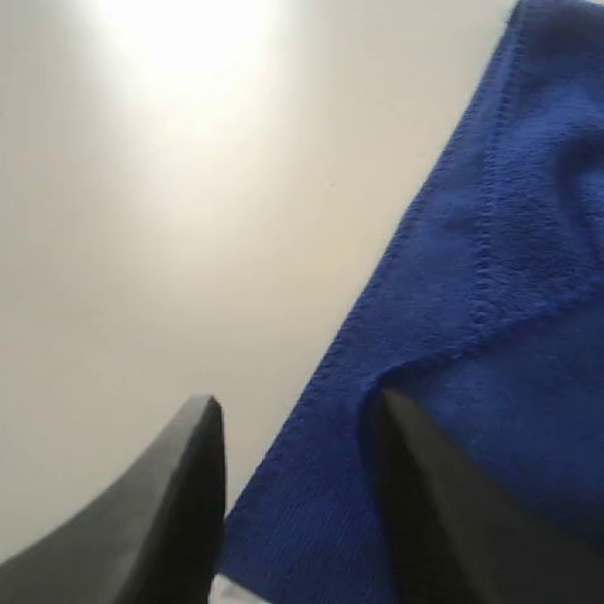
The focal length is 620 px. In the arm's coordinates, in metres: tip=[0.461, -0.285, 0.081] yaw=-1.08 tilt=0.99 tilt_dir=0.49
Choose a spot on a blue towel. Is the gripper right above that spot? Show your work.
Blue towel: at (526, 305)
Going straight down, the gripper lands at: (297, 521)
Offset right in the image ≈ 0.075 m
Offset up in the image ≈ 0.066 m
Image right, in the arm's axes = (cos(yaw), sin(yaw)) = (cos(-1.08), sin(-1.08)) = (0.471, -0.882)
Image up, in the arm's axes = (-sin(yaw), cos(yaw)) = (0.882, 0.471)
Move = offset right · image right + offset up · image up = 0.075 · (0.471, -0.882) + 0.066 · (0.882, 0.471) = (0.094, -0.035) m
New position = tip + move = (0.461, -0.285) + (0.094, -0.035) = (0.555, -0.320) m
Length of the move = √(0.094² + (-0.035)²) = 0.100 m
Lined up (within 0.02 m)? 0.100 ≥ 0.02, so no
